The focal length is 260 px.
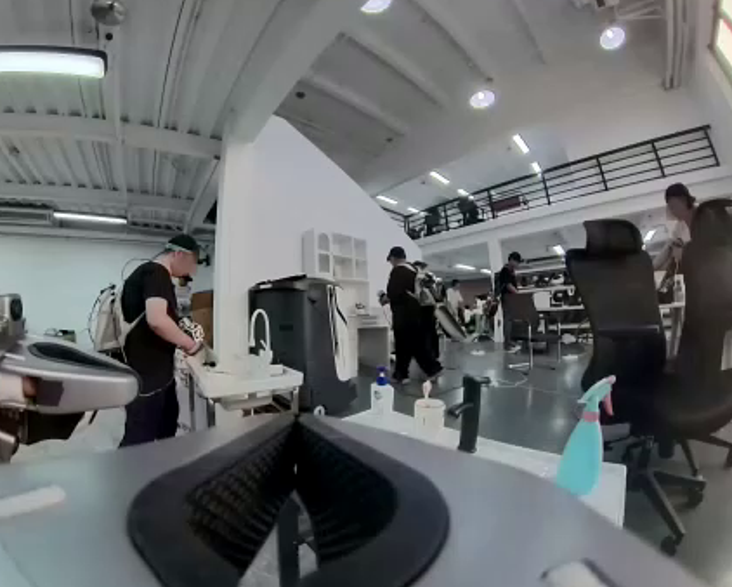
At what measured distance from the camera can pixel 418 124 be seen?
21.810 feet

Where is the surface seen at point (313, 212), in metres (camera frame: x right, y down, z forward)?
(-0.699, -1.119, 3.468)

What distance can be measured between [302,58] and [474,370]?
3676 mm

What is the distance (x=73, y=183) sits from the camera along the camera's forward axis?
1947mm

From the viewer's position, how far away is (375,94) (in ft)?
18.329

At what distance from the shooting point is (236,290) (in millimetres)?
1892

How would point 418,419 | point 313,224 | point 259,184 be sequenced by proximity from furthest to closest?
point 313,224 → point 259,184 → point 418,419

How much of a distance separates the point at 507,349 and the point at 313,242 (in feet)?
12.966

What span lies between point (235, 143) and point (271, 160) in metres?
1.227

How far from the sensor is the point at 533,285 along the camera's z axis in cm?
579.0

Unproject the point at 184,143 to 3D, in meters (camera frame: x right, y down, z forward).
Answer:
(-1.660, -1.474, 1.893)

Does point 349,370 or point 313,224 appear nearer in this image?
point 349,370

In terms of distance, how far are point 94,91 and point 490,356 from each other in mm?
5846

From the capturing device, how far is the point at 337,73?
483.0 cm

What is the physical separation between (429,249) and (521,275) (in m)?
2.331

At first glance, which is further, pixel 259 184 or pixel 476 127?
pixel 476 127

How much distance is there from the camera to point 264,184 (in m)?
2.917

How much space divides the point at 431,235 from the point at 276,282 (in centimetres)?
605.5

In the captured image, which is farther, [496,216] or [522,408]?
[496,216]

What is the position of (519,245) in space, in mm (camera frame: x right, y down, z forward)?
(3757, -1113, 6198)

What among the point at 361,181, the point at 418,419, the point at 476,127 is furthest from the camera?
the point at 361,181

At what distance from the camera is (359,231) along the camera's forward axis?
161.71 inches

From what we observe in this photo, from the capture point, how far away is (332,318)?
1987 mm
